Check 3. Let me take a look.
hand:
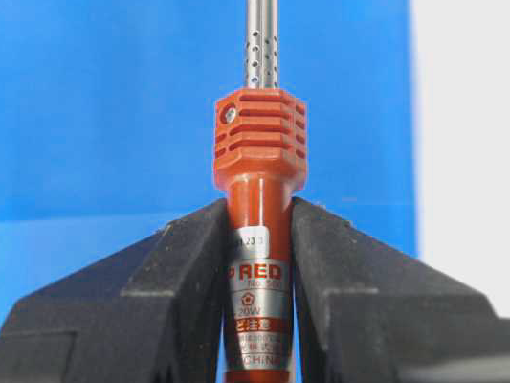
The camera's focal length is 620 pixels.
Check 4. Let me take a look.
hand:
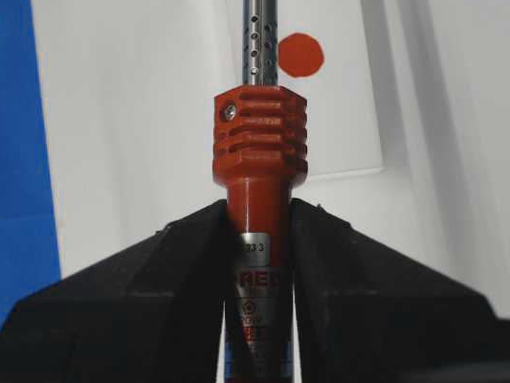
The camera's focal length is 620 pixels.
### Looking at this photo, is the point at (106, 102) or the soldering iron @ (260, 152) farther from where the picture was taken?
The point at (106, 102) is more distant.

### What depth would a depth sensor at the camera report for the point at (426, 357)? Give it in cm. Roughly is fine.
Roughly 7 centimetres.

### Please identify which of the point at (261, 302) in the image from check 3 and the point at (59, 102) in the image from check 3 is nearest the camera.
The point at (261, 302) in the image from check 3 is closest.

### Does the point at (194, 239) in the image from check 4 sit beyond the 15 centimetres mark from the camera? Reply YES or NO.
NO

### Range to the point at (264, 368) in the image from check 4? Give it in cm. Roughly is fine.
Maybe 14 centimetres.

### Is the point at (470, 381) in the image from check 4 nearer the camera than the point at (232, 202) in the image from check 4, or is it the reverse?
The closer one is the point at (470, 381) in the image from check 4.

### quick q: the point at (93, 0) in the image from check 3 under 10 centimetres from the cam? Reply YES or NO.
NO

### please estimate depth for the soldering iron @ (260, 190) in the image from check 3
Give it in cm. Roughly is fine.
About 15 centimetres from the camera.

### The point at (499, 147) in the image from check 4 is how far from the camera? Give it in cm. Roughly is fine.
Close to 27 centimetres.

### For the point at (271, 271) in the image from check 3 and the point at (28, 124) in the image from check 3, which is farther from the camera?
That's the point at (28, 124) in the image from check 3.

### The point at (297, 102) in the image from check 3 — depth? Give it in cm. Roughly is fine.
16 centimetres from the camera.

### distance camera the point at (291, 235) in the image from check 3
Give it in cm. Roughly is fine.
Its depth is about 15 centimetres.

